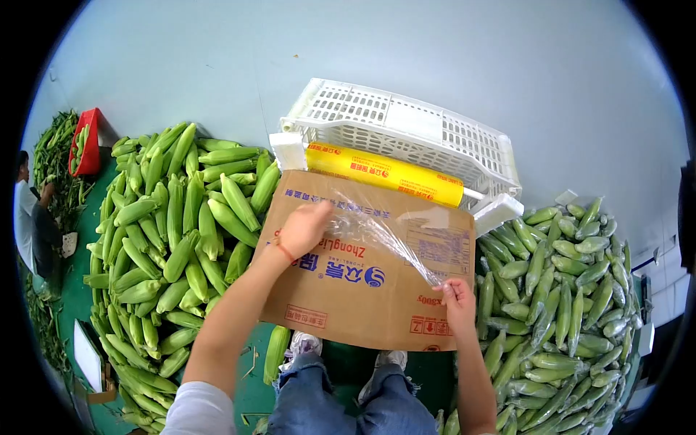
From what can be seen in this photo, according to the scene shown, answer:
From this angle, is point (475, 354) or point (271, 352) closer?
point (475, 354)

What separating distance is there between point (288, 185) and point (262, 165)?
29.6cm

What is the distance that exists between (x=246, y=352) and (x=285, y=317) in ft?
1.223

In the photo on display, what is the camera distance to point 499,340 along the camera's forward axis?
529 millimetres

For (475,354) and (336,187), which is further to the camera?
(336,187)

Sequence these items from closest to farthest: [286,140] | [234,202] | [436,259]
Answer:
[286,140], [436,259], [234,202]

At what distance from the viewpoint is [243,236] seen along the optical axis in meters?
0.614

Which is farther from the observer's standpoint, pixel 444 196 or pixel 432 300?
pixel 444 196

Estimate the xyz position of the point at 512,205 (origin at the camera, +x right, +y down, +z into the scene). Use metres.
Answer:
(0.333, -0.027, 0.391)

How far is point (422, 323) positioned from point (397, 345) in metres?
0.068

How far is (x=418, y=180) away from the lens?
0.537 meters

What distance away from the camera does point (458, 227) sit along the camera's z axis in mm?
506

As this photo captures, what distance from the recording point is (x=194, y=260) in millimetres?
513

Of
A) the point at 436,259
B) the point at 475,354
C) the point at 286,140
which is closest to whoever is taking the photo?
the point at 475,354

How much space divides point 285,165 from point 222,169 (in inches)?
13.58

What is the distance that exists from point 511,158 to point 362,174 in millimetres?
368

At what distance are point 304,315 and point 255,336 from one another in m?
0.366

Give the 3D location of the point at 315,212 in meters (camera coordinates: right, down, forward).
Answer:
(-0.067, -0.009, 0.372)

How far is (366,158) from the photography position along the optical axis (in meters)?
0.538

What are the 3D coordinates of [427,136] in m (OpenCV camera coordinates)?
(0.144, -0.163, 0.413)

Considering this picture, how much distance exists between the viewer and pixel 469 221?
517 millimetres

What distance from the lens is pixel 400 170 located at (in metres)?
0.538

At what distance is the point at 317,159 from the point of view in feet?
1.763
